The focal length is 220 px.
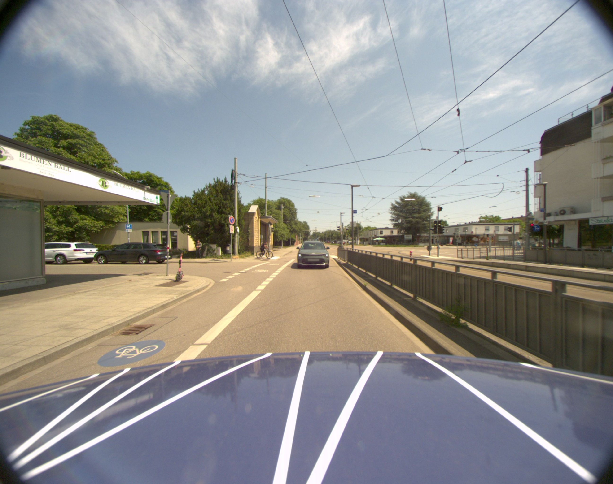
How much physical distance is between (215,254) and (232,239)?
6.21ft

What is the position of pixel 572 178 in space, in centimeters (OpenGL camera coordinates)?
(2345, 584, -1909)

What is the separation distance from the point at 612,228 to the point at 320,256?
23.1 m

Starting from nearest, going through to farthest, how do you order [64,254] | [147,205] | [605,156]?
[147,205]
[64,254]
[605,156]

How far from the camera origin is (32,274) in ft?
22.0

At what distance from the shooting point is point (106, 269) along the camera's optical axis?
1259 cm

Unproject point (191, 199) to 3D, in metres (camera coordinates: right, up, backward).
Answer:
(-10.17, 3.96, -18.83)

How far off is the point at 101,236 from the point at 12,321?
24.6 metres

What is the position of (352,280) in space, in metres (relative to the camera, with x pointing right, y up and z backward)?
(1.71, -1.38, -8.12)

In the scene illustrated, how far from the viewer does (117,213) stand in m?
22.7

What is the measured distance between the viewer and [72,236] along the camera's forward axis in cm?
2280

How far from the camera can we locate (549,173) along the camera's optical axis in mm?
20835

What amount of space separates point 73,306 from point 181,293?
2.32m

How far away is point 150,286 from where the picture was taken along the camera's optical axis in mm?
7764

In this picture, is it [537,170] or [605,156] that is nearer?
[605,156]

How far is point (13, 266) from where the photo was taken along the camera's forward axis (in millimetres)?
6266

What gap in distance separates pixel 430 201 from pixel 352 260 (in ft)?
247

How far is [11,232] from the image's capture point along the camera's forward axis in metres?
6.18

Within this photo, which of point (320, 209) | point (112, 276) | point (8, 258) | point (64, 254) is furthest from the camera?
point (320, 209)

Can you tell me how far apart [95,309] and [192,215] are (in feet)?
44.1

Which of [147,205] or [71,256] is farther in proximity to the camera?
[71,256]

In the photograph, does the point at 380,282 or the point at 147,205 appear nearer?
the point at 380,282

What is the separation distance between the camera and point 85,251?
1434cm
